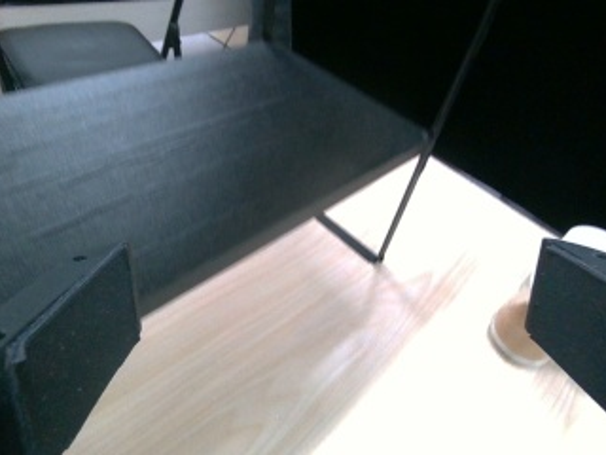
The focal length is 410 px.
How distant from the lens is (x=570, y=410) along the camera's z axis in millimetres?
338

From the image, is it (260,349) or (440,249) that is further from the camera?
(440,249)

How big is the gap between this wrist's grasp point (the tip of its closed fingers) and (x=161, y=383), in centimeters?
22.4

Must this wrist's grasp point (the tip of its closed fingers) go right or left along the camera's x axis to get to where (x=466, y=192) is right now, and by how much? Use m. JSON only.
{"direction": "right", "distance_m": 0.194}

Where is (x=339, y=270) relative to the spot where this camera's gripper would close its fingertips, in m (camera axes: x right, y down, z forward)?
(0.027, 0.032, 0.270)

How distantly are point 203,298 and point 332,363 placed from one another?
11.5cm

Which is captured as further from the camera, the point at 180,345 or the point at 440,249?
the point at 440,249

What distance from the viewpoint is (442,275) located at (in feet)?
1.33

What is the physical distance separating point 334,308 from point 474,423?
13.7 cm

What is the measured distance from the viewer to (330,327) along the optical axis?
0.34m

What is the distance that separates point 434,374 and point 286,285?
14.1cm

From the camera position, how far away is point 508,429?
316 mm

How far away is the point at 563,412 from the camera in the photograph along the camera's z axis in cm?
33.5

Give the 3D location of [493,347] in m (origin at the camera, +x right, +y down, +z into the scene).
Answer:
(0.166, 0.105, 0.363)

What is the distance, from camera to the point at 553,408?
33.5cm

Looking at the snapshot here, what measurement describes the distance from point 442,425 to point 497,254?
0.682 feet

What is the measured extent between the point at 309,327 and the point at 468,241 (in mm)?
217

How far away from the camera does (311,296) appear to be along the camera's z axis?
35.7cm

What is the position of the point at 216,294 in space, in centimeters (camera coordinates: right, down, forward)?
(-7.2, 5.6, 33.8)

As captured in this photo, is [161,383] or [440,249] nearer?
[161,383]

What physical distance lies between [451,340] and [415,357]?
4.1 centimetres

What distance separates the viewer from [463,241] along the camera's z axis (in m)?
0.45

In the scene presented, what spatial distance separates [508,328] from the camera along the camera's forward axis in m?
0.35

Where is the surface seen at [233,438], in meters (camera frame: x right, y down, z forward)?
(-0.046, 0.141, 0.271)
